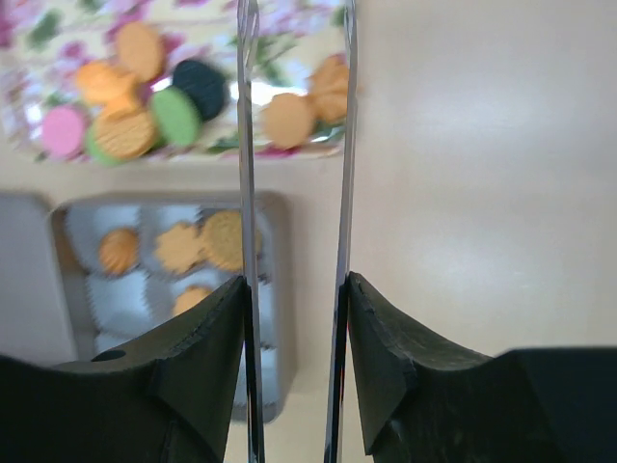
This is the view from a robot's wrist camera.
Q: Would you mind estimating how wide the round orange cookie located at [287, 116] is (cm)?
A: 3.9 cm wide.
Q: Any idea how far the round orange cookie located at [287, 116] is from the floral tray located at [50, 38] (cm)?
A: 21.2 cm
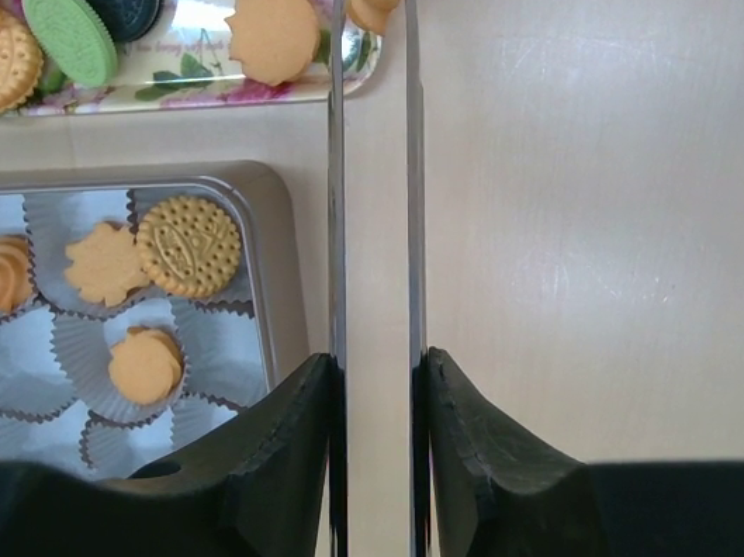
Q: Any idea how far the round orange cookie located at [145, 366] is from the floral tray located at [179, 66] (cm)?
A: 15.4 cm
